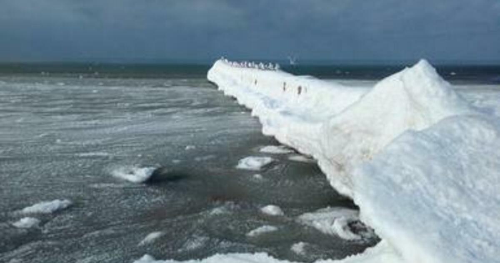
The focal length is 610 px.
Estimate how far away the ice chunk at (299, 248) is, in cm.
896.9
